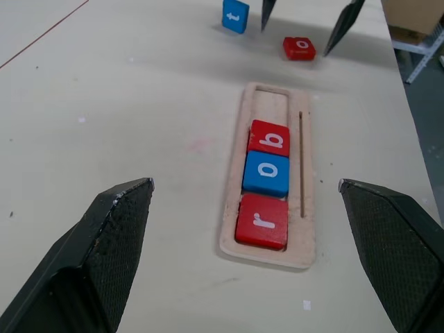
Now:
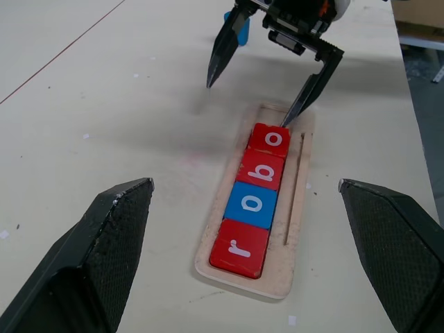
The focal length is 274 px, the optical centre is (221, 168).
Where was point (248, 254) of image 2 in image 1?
[273, 225]
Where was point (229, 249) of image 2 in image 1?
[254, 222]
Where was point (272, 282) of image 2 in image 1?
[295, 252]
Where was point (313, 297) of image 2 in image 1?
[333, 266]
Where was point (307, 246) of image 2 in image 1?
[323, 220]
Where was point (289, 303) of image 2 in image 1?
[311, 272]
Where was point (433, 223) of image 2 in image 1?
on the gripper
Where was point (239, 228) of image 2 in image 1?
[260, 202]
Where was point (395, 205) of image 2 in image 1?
on the gripper
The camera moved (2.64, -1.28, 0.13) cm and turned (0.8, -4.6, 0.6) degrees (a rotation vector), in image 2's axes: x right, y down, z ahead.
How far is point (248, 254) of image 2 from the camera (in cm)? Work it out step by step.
In image 1: (273, 225)
Lens distortion: small
With the camera's turn undone = (273, 225) rotated by (-0.8, 4.6, -0.6) degrees = (297, 229)
Shift in x = 297 − 248 = 49 px
Pixels from centre = 297 − 221 = 76 px
Depth = (focal length × move right − pixels from centre × move ahead) / shift = (274 × 2.64 − 76 × 0.13) / 49 = (723.36 − 9.88) / 49 = 713.48 / 49 = 14.6 cm
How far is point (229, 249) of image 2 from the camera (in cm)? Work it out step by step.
In image 1: (254, 222)
Lens distortion: small
With the camera's turn undone = (254, 222) rotated by (-0.8, 4.6, -0.6) degrees = (277, 226)
Shift in x = 277 − 229 = 48 px
Pixels from centre = 277 − 221 = 56 px
Depth = (focal length × move right − pixels from centre × move ahead) / shift = (274 × 2.64 − 56 × 0.13) / 48 = (723.36 − 7.28) / 48 = 716.08 / 48 = 14.9 cm
